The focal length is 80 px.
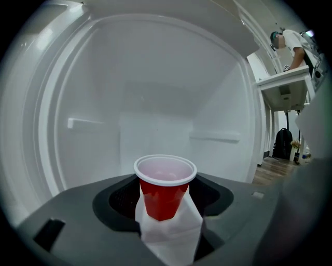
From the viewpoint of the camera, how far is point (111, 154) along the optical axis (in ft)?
0.577

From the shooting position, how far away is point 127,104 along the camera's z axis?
0.605ft

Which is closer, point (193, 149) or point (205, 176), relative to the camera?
point (205, 176)

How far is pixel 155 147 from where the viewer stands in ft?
0.671

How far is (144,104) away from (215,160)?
0.207m

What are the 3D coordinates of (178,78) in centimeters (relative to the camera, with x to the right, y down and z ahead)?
(3.2, -13.7, 17.7)

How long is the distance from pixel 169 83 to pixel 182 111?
0.278 ft

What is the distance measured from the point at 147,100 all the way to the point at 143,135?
9.2 cm

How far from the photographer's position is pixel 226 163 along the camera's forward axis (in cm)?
11.0

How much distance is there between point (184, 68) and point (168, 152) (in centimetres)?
21.8

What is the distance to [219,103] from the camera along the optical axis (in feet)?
0.435

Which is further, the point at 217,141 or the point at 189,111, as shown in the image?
the point at 189,111

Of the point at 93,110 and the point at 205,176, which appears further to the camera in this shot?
the point at 93,110

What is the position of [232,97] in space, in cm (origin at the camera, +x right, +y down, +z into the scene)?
(11.5, -5.9, 10.2)

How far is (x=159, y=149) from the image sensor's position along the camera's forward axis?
0.207m

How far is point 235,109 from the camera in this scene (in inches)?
3.92

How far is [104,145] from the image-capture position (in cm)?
17.0
